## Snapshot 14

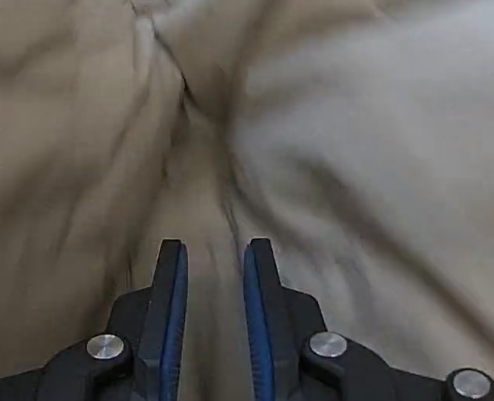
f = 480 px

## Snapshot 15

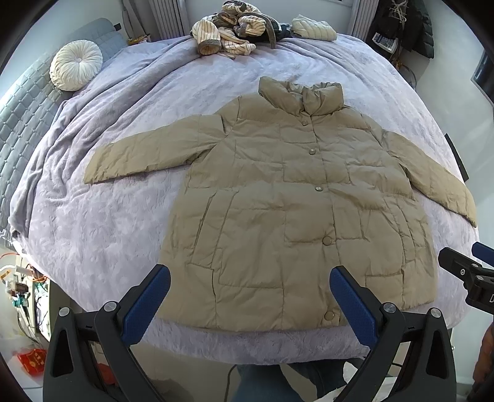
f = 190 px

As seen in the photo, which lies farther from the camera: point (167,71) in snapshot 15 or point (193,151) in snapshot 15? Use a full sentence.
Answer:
Between point (167,71) in snapshot 15 and point (193,151) in snapshot 15, the greater distance from the camera belongs to point (167,71) in snapshot 15.
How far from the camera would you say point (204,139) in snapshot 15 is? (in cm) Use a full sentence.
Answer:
The distance from the camera to point (204,139) in snapshot 15 is 41.6 cm.
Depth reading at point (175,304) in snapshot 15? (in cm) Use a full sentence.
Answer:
The camera depth at point (175,304) in snapshot 15 is 26.0 cm.
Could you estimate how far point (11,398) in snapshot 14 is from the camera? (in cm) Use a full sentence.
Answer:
Point (11,398) in snapshot 14 lies at roughly 6.5 cm from the camera.
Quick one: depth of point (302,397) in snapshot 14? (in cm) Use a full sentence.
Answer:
The estimated depth of point (302,397) in snapshot 14 from the camera is 6.9 cm.
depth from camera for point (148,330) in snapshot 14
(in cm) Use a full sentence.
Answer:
Looking through the camera, point (148,330) in snapshot 14 is about 7.7 cm away.
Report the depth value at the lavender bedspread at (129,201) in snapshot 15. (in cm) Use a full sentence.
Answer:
The lavender bedspread at (129,201) in snapshot 15 is at a depth of 39.1 cm.
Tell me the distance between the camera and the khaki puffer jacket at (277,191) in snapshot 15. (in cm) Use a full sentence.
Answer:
The depth of the khaki puffer jacket at (277,191) in snapshot 15 is 34.6 cm.
